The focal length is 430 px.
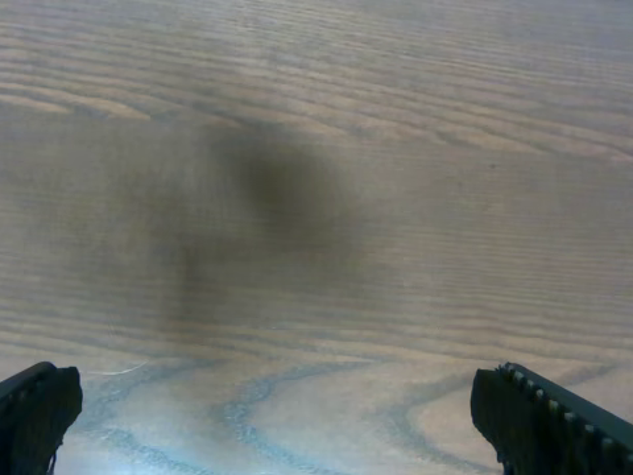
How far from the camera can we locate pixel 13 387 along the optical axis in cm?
7.4

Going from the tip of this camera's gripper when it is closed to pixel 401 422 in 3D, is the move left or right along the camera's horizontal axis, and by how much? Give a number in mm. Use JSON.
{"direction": "right", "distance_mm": 67}

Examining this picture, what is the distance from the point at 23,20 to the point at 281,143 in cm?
23.7

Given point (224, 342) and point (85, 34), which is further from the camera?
point (85, 34)

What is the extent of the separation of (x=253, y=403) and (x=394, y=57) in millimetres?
318

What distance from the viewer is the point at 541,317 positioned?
345mm

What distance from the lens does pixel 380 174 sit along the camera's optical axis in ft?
1.16

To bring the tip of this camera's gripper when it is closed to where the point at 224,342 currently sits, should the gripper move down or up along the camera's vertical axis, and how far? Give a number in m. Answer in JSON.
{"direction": "down", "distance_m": 0.038}

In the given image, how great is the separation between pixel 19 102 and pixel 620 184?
511 mm

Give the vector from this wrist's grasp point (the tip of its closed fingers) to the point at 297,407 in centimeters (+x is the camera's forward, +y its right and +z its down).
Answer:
(19.2, -0.4, 8.0)

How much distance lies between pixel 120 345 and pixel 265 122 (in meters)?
0.20

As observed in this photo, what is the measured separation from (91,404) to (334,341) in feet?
0.54

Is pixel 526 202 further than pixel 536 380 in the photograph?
Yes

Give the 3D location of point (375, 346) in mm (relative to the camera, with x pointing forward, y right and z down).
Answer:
(311, 41, 78)

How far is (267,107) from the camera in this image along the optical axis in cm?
35.2

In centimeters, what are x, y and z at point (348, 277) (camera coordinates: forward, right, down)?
(32.2, 2.3, 3.0)

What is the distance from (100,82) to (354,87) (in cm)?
21.0

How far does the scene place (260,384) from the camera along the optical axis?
11.25 inches

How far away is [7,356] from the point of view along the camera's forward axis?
0.26 metres

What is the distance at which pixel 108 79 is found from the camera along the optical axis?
1.085ft

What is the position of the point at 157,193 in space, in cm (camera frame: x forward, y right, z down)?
(31.0, -11.9, -3.3)

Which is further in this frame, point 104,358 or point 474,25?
point 474,25

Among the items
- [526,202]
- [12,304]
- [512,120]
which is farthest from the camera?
[512,120]

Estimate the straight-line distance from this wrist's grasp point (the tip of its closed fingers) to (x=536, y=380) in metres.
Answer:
0.05

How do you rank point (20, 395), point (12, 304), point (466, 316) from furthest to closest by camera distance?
point (466, 316)
point (12, 304)
point (20, 395)

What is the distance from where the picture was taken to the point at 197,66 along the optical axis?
0.35 metres

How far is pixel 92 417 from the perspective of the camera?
0.845 feet
